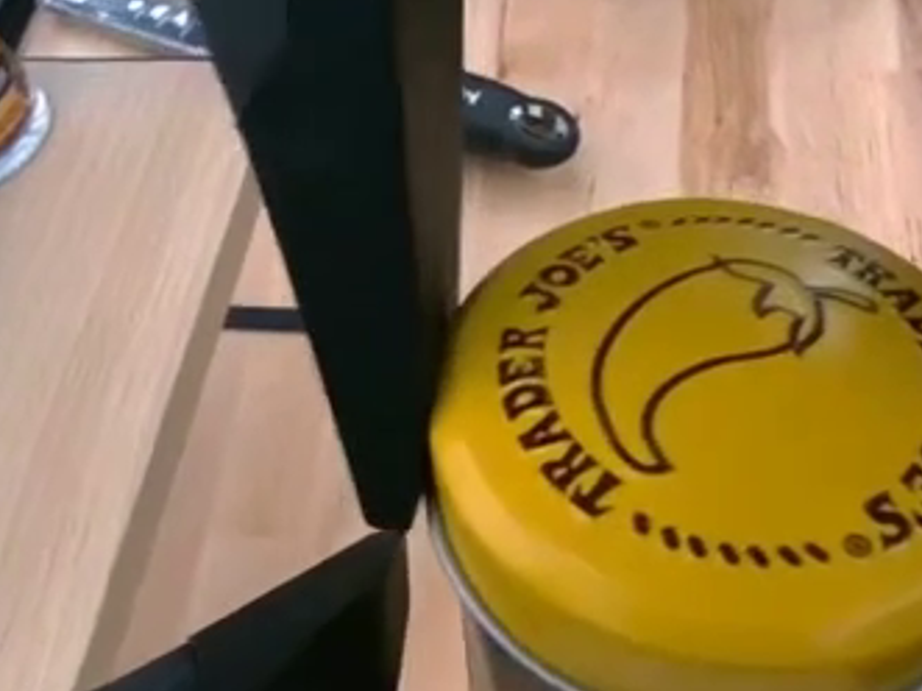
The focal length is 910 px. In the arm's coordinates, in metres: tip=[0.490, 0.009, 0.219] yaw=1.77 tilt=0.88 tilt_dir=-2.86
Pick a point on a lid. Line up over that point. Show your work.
Lid: at (736, 458)
Going straight down, the gripper lands at: (645, 573)
Gap right in the picture ≈ 0.007 m
Gap up in the picture ≈ -0.010 m (measured in the arm's xy plane; from this camera angle, the point appears above the landing spot)
Picture right, in the arm's axes = (cos(yaw), sin(yaw)) = (cos(1.77), sin(1.77)) = (-0.198, 0.980)
Picture up, in the arm's axes = (-sin(yaw), cos(yaw)) = (-0.980, -0.198)
Move = gap right × picture right + gap up × picture up = 0.007 × (-0.198, 0.980) + (-0.010) × (-0.980, -0.198) = (0.008, 0.009) m
Target = tip + move = (0.490, 0.009) + (0.008, 0.009) = (0.498, 0.018) m
Length of the move = √(0.008² + 0.009²) = 0.012 m
Lined up before moving (within 0.02 m)? 0.012 < 0.02, so yes
